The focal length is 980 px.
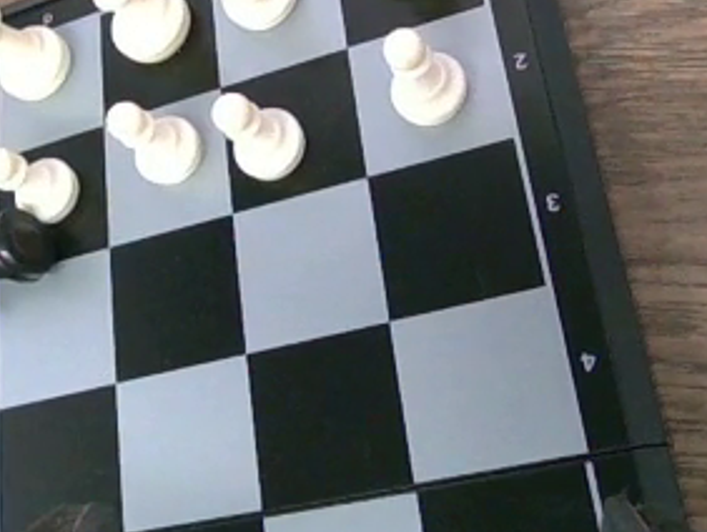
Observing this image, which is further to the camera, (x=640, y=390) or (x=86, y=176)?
(x=86, y=176)

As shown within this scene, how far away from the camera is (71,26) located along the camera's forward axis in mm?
247

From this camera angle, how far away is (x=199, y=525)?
0.652 ft

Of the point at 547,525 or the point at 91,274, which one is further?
the point at 91,274

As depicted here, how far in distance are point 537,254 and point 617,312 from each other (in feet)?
0.061

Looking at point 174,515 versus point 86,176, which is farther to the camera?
point 86,176

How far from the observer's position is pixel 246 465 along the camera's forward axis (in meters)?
0.199

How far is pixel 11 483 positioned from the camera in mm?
217

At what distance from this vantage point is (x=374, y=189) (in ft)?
0.672

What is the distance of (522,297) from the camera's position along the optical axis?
188mm

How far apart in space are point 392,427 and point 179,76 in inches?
3.88

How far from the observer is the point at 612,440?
0.176m

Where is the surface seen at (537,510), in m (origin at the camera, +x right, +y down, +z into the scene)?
(0.033, 0.043, 0.177)

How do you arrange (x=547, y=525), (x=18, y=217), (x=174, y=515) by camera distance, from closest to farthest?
(x=547, y=525), (x=174, y=515), (x=18, y=217)

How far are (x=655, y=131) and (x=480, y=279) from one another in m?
0.051

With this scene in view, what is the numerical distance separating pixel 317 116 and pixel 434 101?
29 millimetres

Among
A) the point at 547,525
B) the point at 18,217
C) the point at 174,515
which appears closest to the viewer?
the point at 547,525

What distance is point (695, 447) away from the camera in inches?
7.32

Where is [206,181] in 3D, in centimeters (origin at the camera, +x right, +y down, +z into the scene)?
(-3.3, -1.9, 22.0)

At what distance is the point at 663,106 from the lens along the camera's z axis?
0.672ft

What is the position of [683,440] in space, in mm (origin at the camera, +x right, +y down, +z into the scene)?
(62, 33, 187)

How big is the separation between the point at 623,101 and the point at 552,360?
0.062 metres
